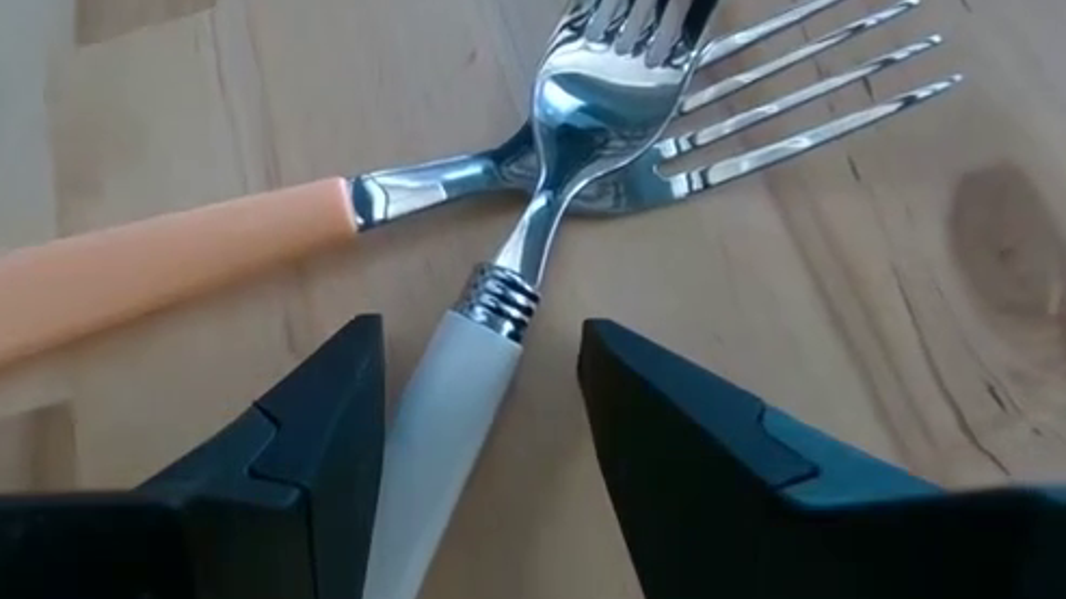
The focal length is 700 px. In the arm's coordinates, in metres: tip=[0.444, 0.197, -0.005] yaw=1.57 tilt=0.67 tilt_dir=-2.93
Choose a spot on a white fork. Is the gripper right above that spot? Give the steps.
White fork: at (468, 403)
Going straight down, the gripper lands at: (504, 343)
Offset right in the image: about -0.004 m
Offset up in the image: about -0.009 m
Image right, in the arm's axes = (cos(yaw), sin(yaw)) = (cos(1.57), sin(1.57)) = (0.001, 1.000)
Image up, in the arm's axes = (-sin(yaw), cos(yaw)) = (-1.000, 0.001)
Move = offset right * image right + offset up * image up = -0.004 * (0.001, 1.000) + (-0.009) * (-1.000, 0.001) = (0.009, -0.004) m
Target = tip + move = (0.444, 0.197) + (0.009, -0.004) = (0.453, 0.193) m
Length of the move = sqrt(0.009^2 + (-0.004)^2) = 0.010 m
Lined up (within 0.02 m)? 0.010 < 0.02, so yes
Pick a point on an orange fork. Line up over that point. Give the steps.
Orange fork: at (57, 295)
Going straight down, the gripper lands at: (504, 343)
Offset right in the image: about -0.069 m
Offset up in the image: about 0.007 m
Image right, in the arm's axes = (cos(yaw), sin(yaw)) = (cos(1.57), sin(1.57)) = (0.001, 1.000)
Image up, in the arm's axes = (-sin(yaw), cos(yaw)) = (-1.000, 0.001)
Move = offset right * image right + offset up * image up = -0.069 * (0.001, 1.000) + 0.007 * (-1.000, 0.001) = (-0.007, -0.069) m
Target = tip + move = (0.444, 0.197) + (-0.007, -0.069) = (0.437, 0.128) m
Length of the move = sqrt((-0.007)^2 + (-0.069)^2) = 0.069 m
Lined up already (within 0.02 m)? 0.069 >= 0.02, so no
